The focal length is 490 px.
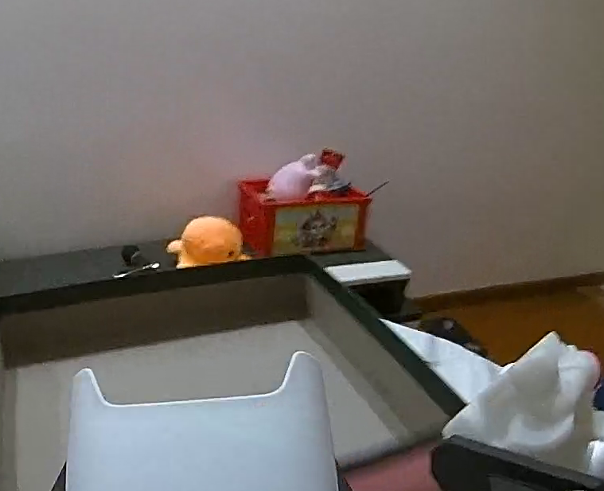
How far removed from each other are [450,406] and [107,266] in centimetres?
108.3

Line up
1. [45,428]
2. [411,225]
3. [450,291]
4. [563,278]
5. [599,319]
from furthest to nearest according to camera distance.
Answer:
[563,278] > [599,319] > [450,291] > [411,225] > [45,428]

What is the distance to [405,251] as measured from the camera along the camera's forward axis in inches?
71.05

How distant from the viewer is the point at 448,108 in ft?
5.453

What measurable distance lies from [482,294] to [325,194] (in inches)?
43.30

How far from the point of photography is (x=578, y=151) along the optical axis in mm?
2076

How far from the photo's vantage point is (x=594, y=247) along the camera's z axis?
95.29 inches

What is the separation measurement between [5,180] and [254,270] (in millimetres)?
1024

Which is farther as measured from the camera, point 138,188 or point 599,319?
point 599,319

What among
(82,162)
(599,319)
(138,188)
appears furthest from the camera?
(599,319)

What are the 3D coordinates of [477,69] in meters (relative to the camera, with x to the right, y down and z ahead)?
(0.668, -0.660, 1.658)

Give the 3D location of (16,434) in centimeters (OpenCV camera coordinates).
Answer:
(-18.8, 12.2, 26.7)

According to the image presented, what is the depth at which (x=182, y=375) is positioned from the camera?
35.3 centimetres

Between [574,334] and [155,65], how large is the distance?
200.1 cm

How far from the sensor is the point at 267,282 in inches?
17.00

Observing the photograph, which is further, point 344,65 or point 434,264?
point 434,264

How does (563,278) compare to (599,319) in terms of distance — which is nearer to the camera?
(599,319)

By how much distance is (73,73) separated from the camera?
1.109m

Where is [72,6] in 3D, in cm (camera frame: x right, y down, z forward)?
(-53.2, -63.5, 104.4)

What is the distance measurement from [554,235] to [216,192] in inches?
66.65

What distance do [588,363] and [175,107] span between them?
4.195ft

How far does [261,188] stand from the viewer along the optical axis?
4.648 feet

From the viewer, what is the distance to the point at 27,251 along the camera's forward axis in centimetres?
120.9
